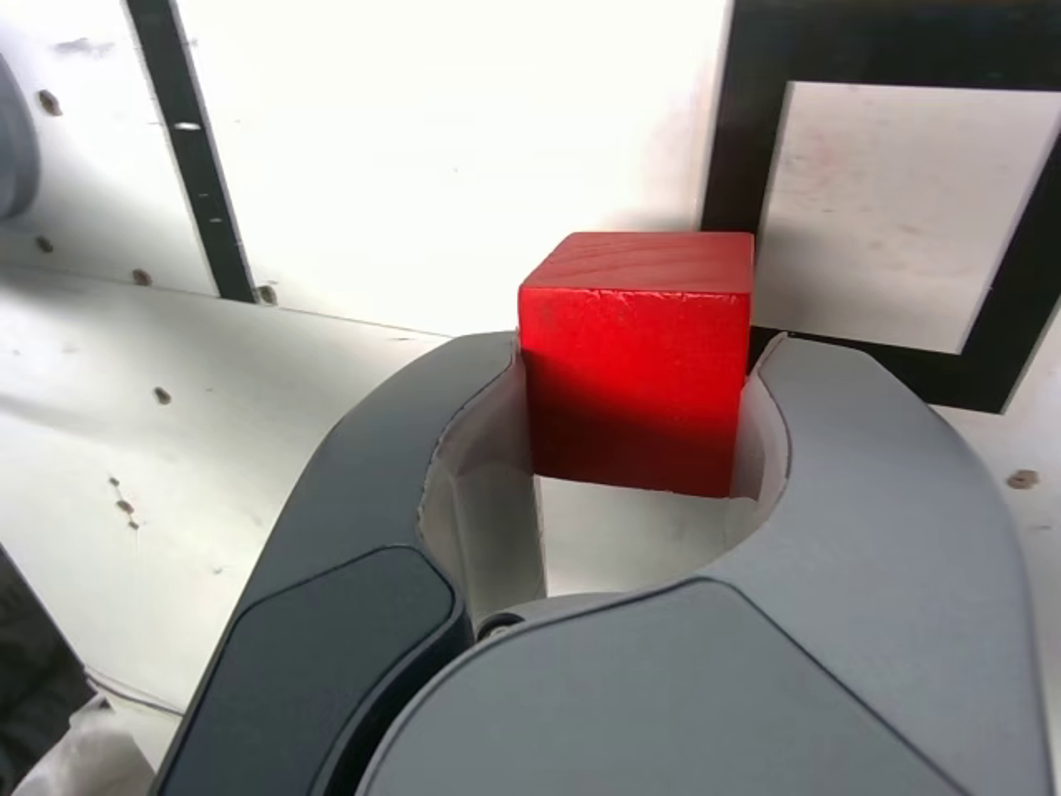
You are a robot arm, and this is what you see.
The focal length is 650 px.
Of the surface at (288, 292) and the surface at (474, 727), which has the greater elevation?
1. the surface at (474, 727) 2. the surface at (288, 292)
1. the surface at (474, 727)
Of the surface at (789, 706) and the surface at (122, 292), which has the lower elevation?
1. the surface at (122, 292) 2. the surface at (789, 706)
1. the surface at (122, 292)
